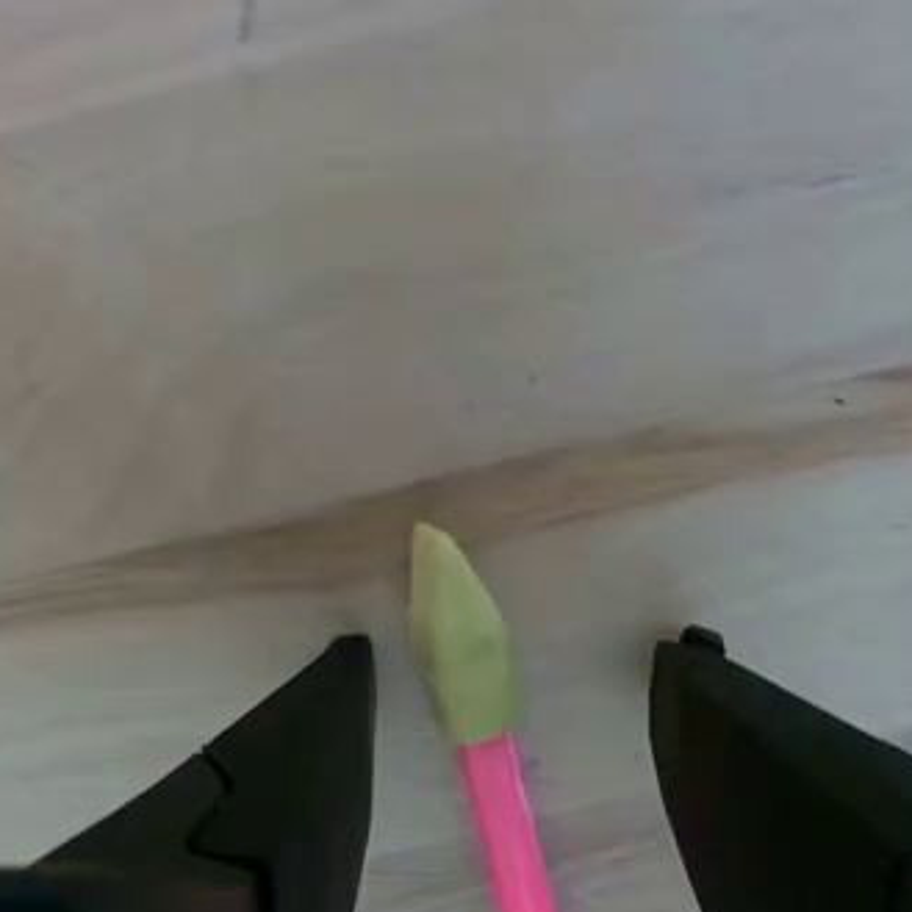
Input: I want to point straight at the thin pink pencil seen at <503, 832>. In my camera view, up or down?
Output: Down
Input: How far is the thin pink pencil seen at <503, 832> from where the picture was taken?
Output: ~4.3 inches
